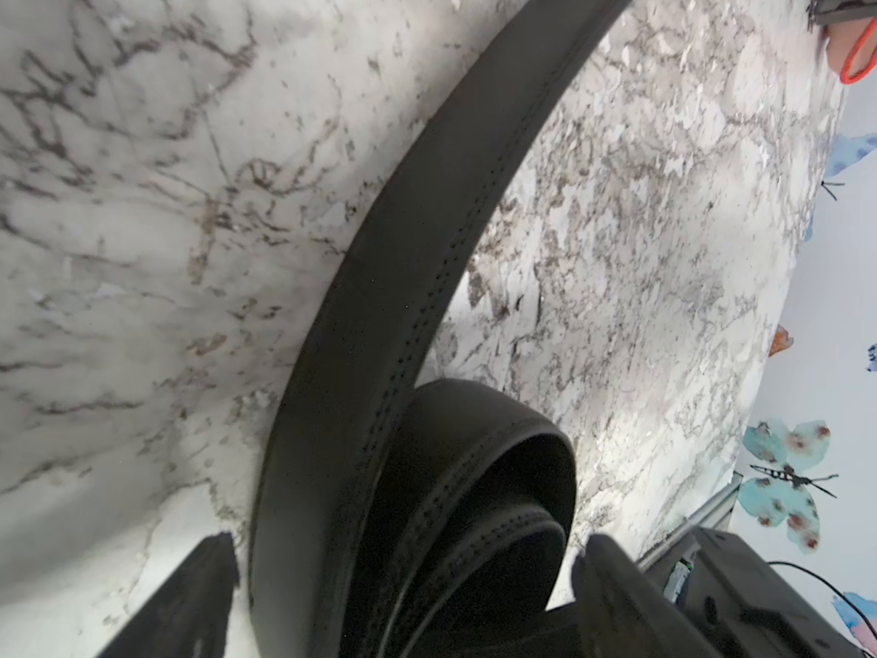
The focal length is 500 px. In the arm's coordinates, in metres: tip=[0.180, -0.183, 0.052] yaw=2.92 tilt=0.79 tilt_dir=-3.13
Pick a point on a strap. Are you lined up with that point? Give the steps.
Strap: pixel (417, 492)
Spot straight below the gripper: (344, 509)
Gap right in the image ≈ 0.020 m
Gap up in the image ≈ -0.005 m (measured in the arm's xy plane; from this camera angle, the point appears above the landing spot)
Image right, in the arm's axes = (cos(yaw), sin(yaw)) = (cos(2.92), sin(2.92)) = (-0.976, 0.220)
Image up, in the arm's axes = (-sin(yaw), cos(yaw)) = (-0.220, -0.976)
Move = gap right × image right + gap up × image up = 0.020 × (-0.976, 0.220) + (-0.005) × (-0.220, -0.976) = (-0.018, 0.009) m
Goal = tip + move = (0.180, -0.183) + (-0.018, 0.009) = (0.162, -0.174) m
Length of the move = √((-0.018)² + 0.009²) = 0.02012 m
Lined up (within 0.02 m)? 0.02012 ≥ 0.02, so no
